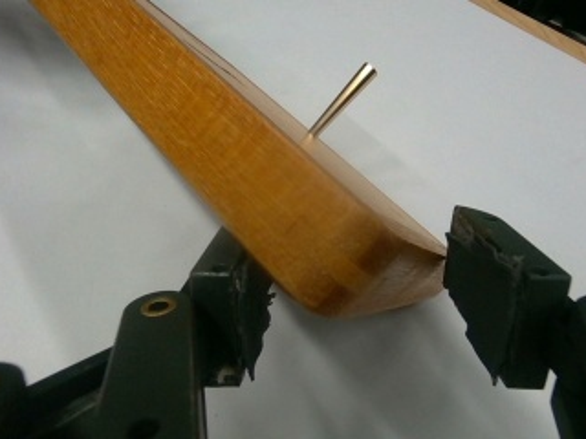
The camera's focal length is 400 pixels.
What's the additional depth of the spot at pixel (548,412) compared with the spot at pixel (211,156) (meters)? Leave out the unit. 0.059
What's the additional depth of the spot at pixel (2,158) compared with the spot at pixel (288,207) (meters)? Leave out the unit. 0.127
What's the additional depth of the spot at pixel (409,403) compared with the spot at pixel (510,247) (meters)? Leave out the unit. 0.060
